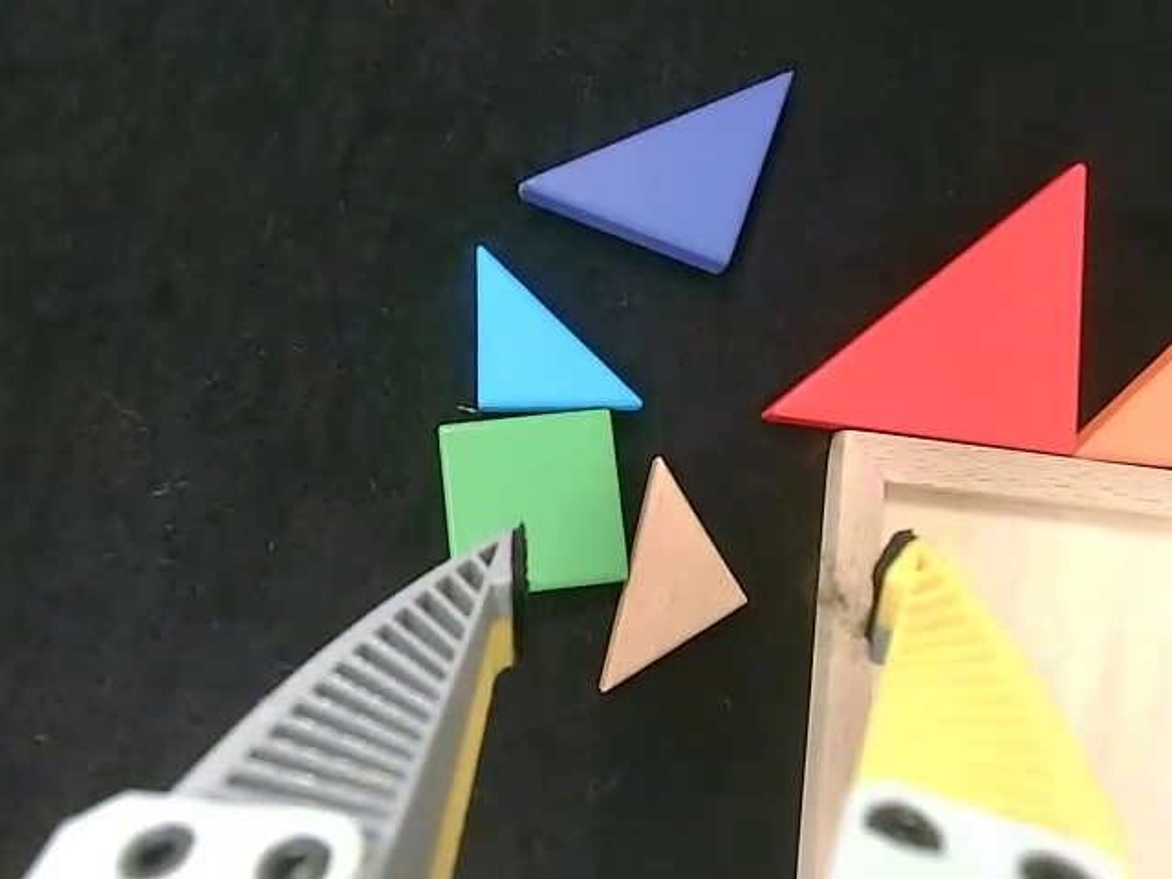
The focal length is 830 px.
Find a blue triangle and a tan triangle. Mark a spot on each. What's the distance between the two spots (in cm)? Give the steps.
Blue triangle: at (531, 348), depth ≈ 17.1 cm
Tan triangle: at (669, 577), depth ≈ 16.8 cm
Difference across the image ≈ 5.4 cm
Depth difference = 17.1 - 16.8 = 0.3 cm
Straight-line distance = √(difference across the image² + depth difference²) = √(5.4² + 0.3²) = 5.4 cm
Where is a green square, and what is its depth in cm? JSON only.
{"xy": [531, 499], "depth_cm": 16.6}
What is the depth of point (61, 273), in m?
0.17
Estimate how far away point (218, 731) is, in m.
0.17
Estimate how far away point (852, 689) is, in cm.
16.8
